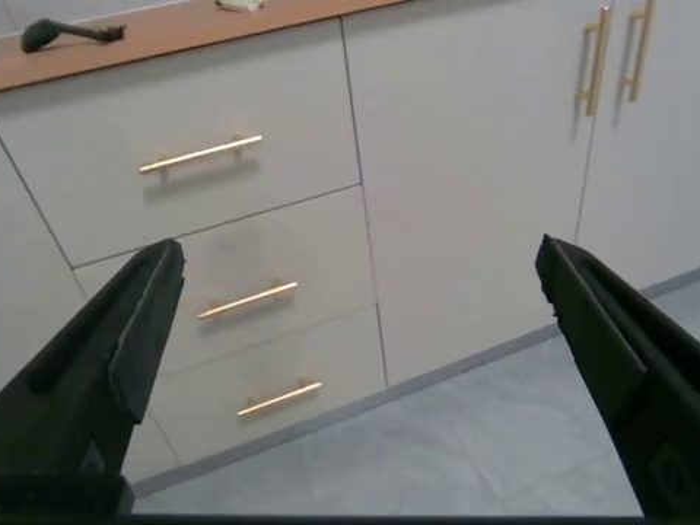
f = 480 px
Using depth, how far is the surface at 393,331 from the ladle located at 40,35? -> Around 28.7 in, point to point.
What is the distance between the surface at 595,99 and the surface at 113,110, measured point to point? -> Looks like 28.9 in.
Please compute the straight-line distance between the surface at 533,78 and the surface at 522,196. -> Looks like 8.4 in.
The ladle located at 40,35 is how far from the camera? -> The ladle located at 40,35 sits about 21.2 in away.
